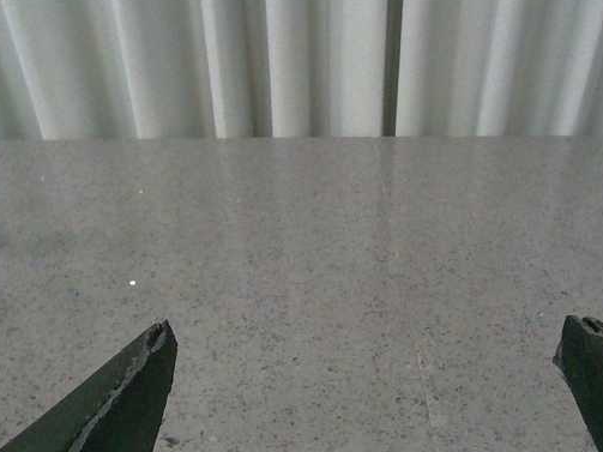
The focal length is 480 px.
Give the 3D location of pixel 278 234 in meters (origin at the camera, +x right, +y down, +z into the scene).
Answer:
(-0.021, 0.008, 0.451)

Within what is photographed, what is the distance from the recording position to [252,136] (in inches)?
28.82

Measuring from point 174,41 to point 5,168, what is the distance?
27.7 centimetres

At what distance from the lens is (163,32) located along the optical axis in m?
0.66

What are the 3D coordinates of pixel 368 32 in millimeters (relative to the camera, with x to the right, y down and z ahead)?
(89, -255, 627)

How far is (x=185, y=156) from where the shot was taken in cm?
63.1

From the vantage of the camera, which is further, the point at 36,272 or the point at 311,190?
the point at 311,190

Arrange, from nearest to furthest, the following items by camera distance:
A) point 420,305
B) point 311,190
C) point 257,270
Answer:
point 420,305, point 257,270, point 311,190

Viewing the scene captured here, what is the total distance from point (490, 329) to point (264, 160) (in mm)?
369

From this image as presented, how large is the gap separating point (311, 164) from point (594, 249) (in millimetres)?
323

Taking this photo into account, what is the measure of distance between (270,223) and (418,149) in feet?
0.88

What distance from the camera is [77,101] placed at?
2.301 feet

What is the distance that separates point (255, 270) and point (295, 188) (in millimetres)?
158

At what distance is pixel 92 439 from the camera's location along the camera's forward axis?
0.229ft

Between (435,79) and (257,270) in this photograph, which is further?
(435,79)

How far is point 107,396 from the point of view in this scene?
0.247 feet

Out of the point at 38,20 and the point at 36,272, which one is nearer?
the point at 36,272

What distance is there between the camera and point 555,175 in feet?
1.81

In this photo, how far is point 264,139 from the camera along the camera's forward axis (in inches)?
26.68

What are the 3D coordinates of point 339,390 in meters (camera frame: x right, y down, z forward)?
(0.024, 0.100, 0.291)

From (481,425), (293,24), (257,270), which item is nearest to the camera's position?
(481,425)

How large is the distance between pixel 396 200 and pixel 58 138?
509mm

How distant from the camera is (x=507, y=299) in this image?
1.178ft
